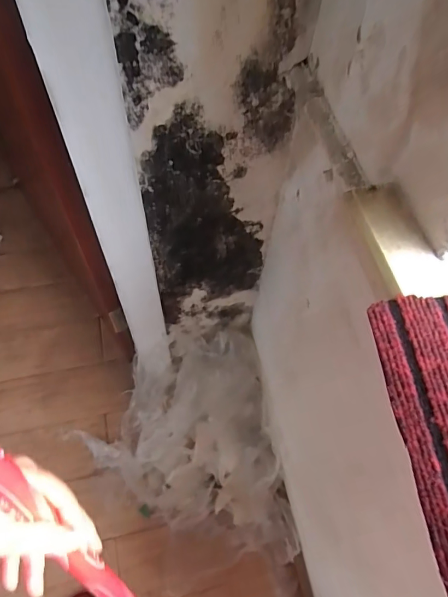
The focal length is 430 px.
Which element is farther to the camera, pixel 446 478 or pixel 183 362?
pixel 183 362

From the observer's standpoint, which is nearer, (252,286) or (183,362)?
(252,286)

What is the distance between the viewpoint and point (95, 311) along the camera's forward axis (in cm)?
128.1

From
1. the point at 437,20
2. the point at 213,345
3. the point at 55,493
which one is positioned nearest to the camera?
the point at 437,20

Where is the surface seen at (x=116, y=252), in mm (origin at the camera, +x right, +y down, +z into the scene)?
(-175, -74, 695)

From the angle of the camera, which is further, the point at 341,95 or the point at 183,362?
the point at 183,362

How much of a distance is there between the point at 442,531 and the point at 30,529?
0.26m

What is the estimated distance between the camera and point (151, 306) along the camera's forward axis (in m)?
0.87

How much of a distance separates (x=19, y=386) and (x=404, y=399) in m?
1.12

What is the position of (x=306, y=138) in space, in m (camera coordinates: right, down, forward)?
(0.113, -0.219, 0.585)

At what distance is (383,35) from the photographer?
1.132 ft

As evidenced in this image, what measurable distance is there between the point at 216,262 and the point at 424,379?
1.878 feet

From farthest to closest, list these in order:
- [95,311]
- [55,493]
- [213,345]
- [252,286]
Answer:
[95,311], [213,345], [252,286], [55,493]

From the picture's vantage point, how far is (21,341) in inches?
48.24

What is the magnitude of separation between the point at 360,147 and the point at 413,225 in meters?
0.12

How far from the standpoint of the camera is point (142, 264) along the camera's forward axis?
74.0cm

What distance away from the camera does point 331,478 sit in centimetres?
85.0

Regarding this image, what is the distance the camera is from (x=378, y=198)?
350mm

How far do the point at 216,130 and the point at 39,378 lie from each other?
90.5 centimetres

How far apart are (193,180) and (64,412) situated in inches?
30.80

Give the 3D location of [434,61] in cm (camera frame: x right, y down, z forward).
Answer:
(14.5, -16.3, 29.4)

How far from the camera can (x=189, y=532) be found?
39.26 inches

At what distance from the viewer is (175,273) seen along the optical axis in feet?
2.67
